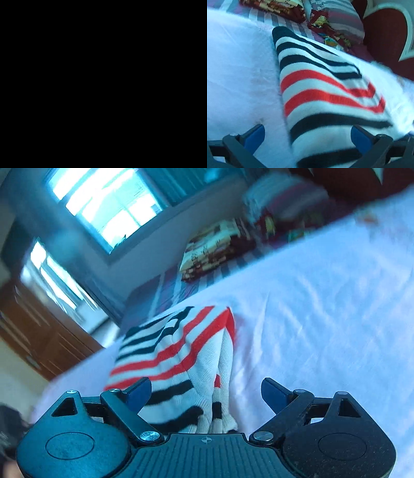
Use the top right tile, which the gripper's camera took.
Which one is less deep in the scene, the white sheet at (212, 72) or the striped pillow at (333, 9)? The white sheet.
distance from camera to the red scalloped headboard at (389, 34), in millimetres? 1354 millimetres.
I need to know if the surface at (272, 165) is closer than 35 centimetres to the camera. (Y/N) Y.
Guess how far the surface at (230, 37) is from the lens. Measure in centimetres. 23.9 centimetres.
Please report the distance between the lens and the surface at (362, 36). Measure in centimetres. 132.2 centimetres.
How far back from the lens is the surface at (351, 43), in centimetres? 135.1 centimetres.
